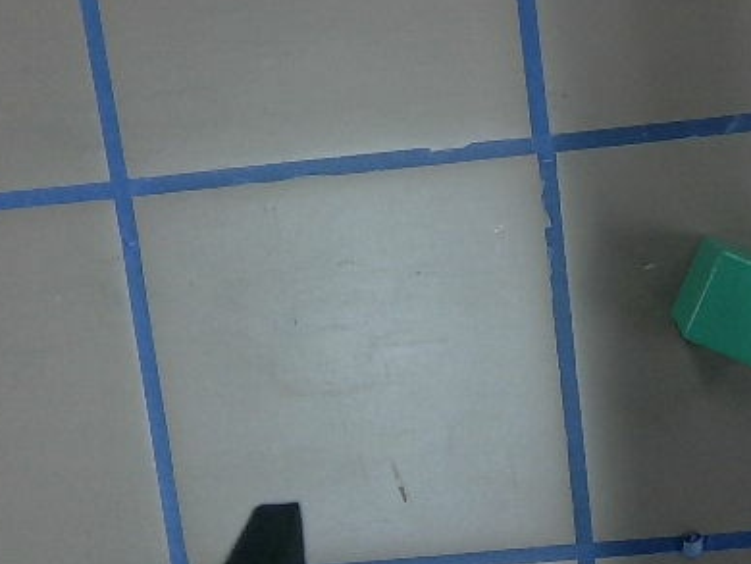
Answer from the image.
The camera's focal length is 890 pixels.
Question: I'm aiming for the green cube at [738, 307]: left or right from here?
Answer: Should be right.

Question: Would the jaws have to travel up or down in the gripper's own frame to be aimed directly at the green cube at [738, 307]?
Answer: Move down.

